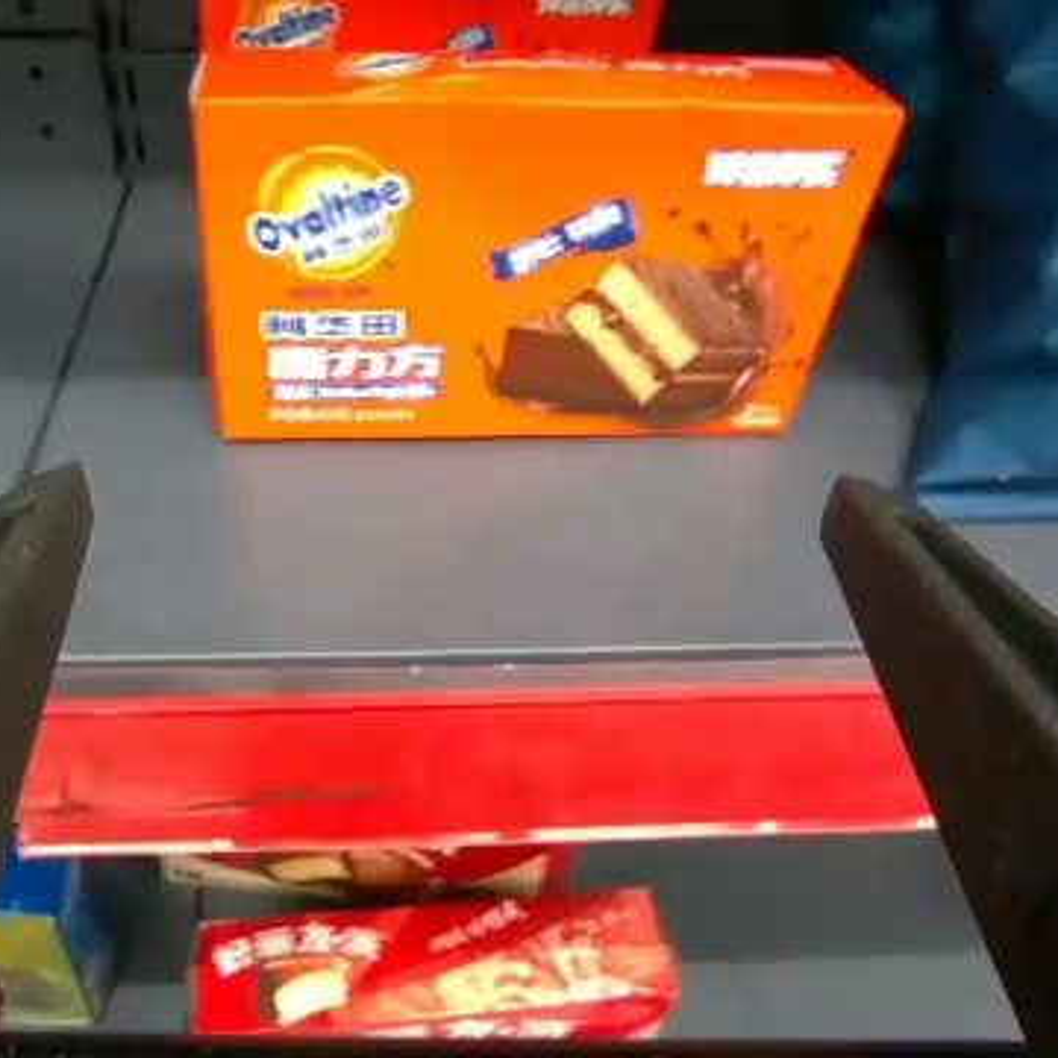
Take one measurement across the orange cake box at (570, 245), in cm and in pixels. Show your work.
Real size ≈ 17.6 cm
Edges: (204, 245), (853, 245)
Size in pixels = 853 − 204 = 649 px
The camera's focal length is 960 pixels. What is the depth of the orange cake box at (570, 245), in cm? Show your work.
Distance from the camera = focal length × real size / size in pixels = 960 × 17.6 / 649 = 26.0 cm
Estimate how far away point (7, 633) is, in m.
0.10
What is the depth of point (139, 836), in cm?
23.9
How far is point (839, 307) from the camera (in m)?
0.36
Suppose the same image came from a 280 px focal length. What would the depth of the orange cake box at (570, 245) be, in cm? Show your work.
Distance from the camera = focal length × real size / size in pixels = 280 × 17.6 / 649 = 7.6 cm
